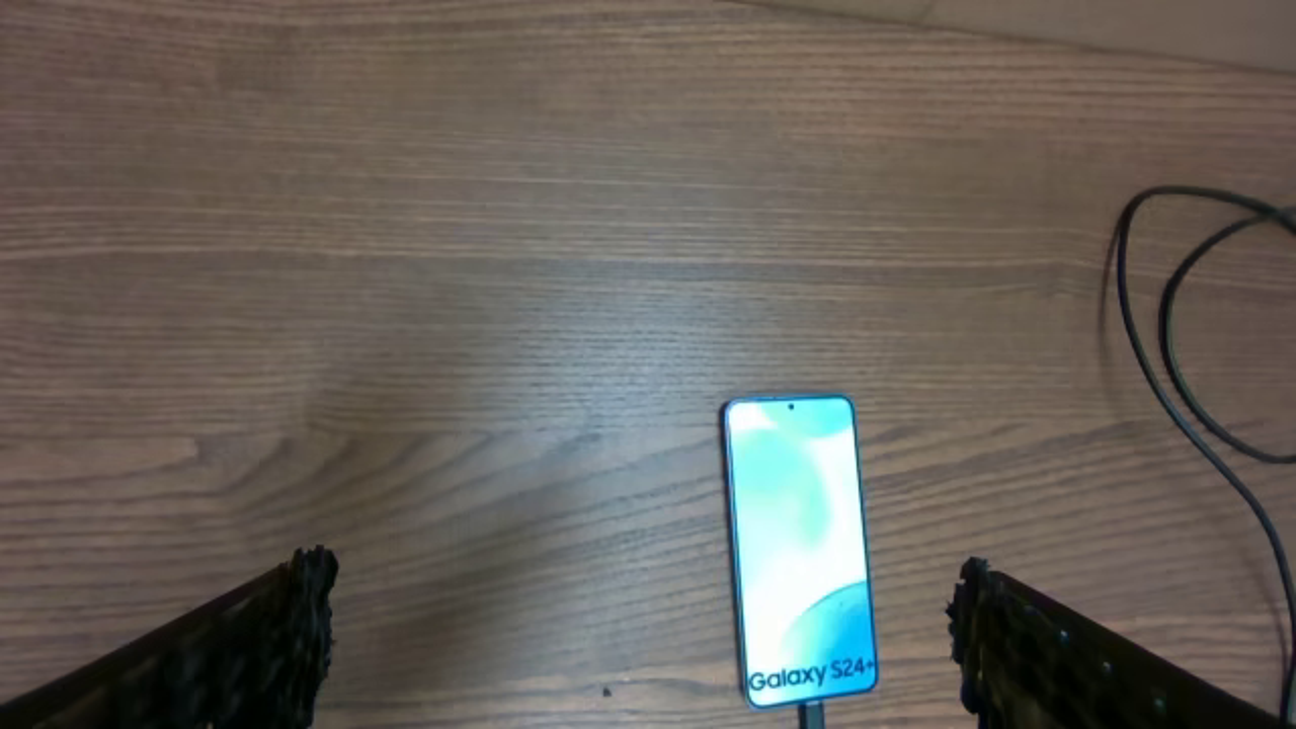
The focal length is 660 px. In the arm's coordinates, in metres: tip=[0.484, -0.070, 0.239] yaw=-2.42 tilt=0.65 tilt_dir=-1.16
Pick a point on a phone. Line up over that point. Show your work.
Phone: pixel (802, 594)
Spot straight below the gripper: (535, 508)
Offset right in the image ~ 0.139 m
Offset up in the image ~ -0.045 m
Image right, in the arm's axes = (cos(yaw), sin(yaw)) = (cos(-2.42), sin(-2.42)) = (-0.751, -0.661)
Image up, in the arm's axes = (-sin(yaw), cos(yaw)) = (0.661, -0.751)
Move = offset right * image right + offset up * image up = 0.139 * (-0.751, -0.661) + (-0.045) * (0.661, -0.751) = (-0.134, -0.058) m
Goal = tip + move = (0.484, -0.070) + (-0.134, -0.058) = (0.350, -0.128) m
Length of the move = sqrt((-0.134)**2 + (-0.058)**2) = 0.146 m
Lined up to begin with (within 0.02 m)? 0.146 >= 0.02, so no
